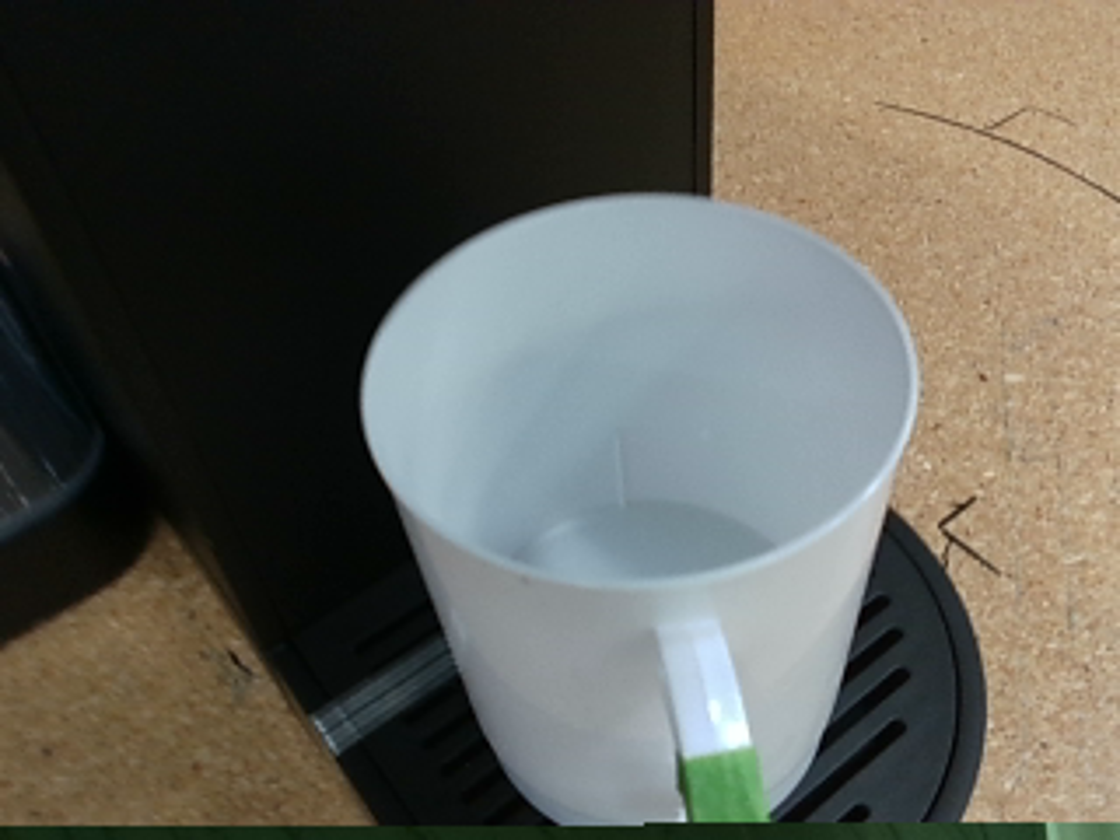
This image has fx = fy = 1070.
From the camera, how far is the drip base grille? A rough figure will do. Say it as you would aloud. Twenty centimetres
Tell me the width of the cup in the real world. A rough figure will do. Say it as you would aloud. Seven centimetres
How long would the cup be if I held it up to a ruler? A rough figure will do. Say it as you would aloud. Ten centimetres
